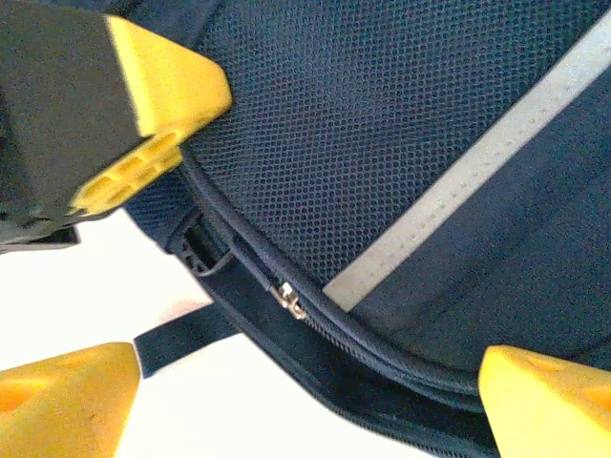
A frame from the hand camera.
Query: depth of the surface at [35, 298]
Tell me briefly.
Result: Its depth is about 304 mm.
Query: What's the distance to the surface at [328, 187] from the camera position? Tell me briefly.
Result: 120 mm from the camera.
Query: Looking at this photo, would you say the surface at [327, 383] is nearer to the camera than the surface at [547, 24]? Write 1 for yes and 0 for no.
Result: 0
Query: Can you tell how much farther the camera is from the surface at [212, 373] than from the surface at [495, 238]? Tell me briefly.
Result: 132 mm more distance.
